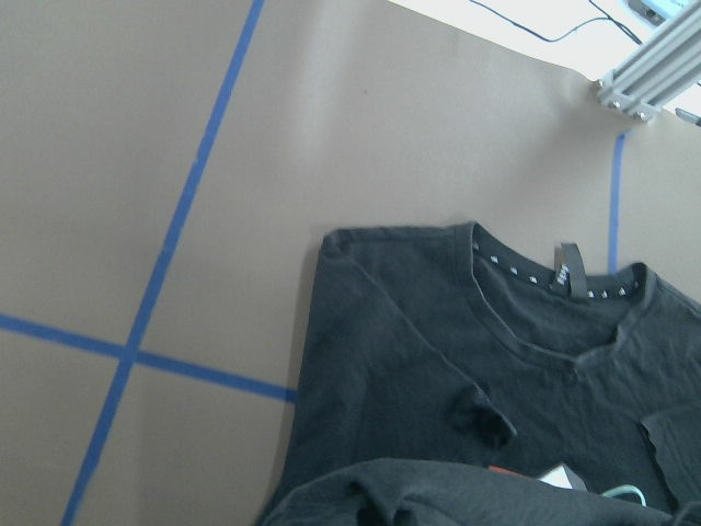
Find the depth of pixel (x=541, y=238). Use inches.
roughly 19.1 inches
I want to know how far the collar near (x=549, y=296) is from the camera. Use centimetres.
roughly 46.6 centimetres
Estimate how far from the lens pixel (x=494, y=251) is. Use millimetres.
roughly 463 millimetres
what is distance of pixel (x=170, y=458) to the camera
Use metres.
roughly 0.358 metres
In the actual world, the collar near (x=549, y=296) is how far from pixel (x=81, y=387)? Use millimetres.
roughly 390 millimetres
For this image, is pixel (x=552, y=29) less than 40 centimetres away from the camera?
no
